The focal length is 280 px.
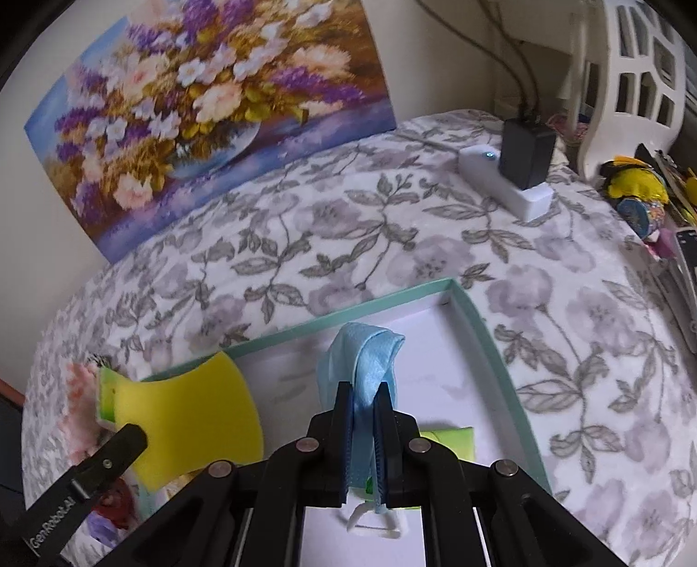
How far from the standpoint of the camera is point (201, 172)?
381 millimetres

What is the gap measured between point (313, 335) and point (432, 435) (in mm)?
111

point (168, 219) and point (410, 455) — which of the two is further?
point (168, 219)

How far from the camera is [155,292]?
0.312 m

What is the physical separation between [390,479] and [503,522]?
0.100 ft

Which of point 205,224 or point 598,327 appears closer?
point 598,327

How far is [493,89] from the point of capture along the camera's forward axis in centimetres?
42.6

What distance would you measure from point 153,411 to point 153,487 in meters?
0.052

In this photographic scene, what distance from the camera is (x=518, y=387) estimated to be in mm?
159

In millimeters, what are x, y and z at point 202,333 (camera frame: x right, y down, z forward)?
(-148, 46, 255)

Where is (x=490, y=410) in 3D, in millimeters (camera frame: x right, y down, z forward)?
(93, 81, 153)

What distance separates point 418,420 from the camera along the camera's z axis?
0.164 m

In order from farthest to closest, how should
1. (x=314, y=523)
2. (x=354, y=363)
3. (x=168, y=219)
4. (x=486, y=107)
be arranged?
(x=486, y=107), (x=168, y=219), (x=314, y=523), (x=354, y=363)

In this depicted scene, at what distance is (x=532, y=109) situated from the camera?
6.95 inches

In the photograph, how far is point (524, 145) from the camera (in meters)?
0.197

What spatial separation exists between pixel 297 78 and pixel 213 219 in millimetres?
239

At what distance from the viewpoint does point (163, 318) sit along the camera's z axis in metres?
0.285

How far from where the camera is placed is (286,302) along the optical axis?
0.250 m

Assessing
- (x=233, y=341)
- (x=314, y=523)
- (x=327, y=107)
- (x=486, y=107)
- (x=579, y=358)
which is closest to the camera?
(x=314, y=523)

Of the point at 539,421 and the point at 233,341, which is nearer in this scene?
the point at 539,421

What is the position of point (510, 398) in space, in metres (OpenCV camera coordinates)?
(0.098, 0.067, 0.140)

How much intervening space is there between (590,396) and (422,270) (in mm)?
174

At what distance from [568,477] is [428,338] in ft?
0.490
